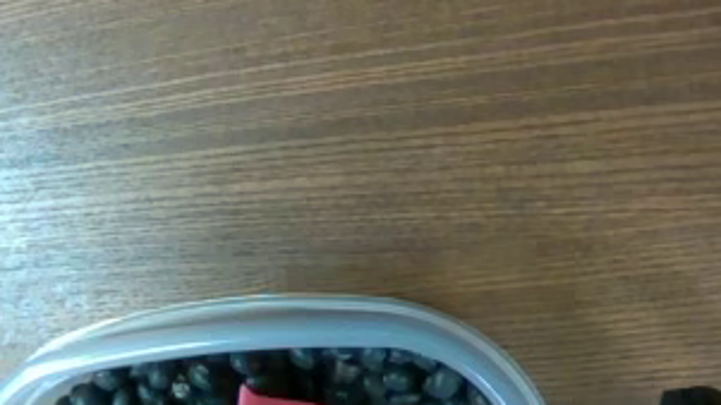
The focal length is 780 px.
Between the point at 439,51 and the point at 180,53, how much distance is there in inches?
3.63

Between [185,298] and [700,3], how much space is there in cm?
19.6

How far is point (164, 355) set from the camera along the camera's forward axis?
20.8 centimetres

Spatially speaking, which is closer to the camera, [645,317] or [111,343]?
[111,343]

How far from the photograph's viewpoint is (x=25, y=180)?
287 mm

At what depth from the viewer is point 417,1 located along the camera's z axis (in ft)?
0.846

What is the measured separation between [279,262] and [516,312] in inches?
3.17

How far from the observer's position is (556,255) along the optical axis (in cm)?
25.5

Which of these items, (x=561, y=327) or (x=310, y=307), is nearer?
(x=310, y=307)

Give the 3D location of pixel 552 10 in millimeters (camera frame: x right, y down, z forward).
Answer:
(61, -62, 251)

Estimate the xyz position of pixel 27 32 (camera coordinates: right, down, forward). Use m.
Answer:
(-0.128, -0.065, 0.284)

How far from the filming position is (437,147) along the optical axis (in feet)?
0.851

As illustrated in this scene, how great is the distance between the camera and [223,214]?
0.273m

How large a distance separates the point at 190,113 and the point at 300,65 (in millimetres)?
44

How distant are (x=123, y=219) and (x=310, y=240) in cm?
7.1

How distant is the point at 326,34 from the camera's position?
264 mm

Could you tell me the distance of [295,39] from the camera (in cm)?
26.6

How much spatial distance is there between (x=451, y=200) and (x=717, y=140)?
0.270ft

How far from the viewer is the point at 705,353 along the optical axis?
0.815 ft

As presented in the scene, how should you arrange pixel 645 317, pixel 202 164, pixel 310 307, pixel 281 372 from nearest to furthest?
1. pixel 310 307
2. pixel 281 372
3. pixel 645 317
4. pixel 202 164

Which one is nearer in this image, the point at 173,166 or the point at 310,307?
the point at 310,307

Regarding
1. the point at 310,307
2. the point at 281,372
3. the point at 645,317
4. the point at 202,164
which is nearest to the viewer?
the point at 310,307

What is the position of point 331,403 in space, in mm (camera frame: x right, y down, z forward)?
(-9, 56, 223)
